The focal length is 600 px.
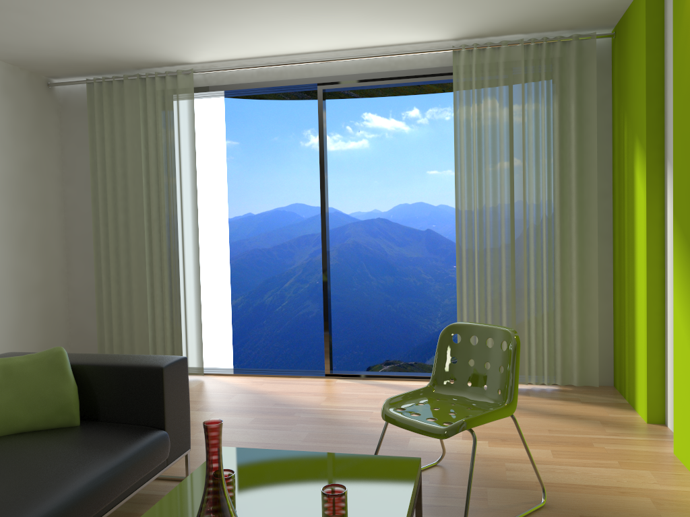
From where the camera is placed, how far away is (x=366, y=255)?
1110 centimetres

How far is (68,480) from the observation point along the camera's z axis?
2105 millimetres

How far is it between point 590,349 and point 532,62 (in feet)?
7.05

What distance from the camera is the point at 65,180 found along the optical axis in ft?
17.8

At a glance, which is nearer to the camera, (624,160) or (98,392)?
(98,392)

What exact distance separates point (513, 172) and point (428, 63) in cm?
109

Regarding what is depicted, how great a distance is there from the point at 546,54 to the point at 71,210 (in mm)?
4224

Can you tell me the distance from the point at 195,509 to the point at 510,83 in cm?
372

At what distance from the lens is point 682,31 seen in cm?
292

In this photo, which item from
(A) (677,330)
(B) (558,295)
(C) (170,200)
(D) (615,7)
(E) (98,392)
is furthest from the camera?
(C) (170,200)

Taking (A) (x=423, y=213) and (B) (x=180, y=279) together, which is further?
(A) (x=423, y=213)

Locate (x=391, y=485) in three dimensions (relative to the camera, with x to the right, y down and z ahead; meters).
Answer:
(0.16, 0.77, 2.02)

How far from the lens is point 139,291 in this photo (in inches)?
203

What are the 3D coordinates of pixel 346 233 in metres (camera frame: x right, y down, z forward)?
(0.03, -0.46, 11.12)

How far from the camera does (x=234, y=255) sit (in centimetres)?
1083

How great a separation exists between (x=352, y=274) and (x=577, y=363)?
693cm

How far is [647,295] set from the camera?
11.8ft

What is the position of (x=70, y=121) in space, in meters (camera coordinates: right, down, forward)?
(-2.47, -1.23, 5.38)

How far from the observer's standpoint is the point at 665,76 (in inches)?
138

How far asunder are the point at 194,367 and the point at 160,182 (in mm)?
1594

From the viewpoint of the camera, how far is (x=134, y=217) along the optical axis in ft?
16.8

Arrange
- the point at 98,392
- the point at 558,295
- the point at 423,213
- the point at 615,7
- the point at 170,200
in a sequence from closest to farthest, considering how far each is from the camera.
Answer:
the point at 98,392, the point at 615,7, the point at 558,295, the point at 170,200, the point at 423,213

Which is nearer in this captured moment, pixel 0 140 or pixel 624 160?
pixel 624 160
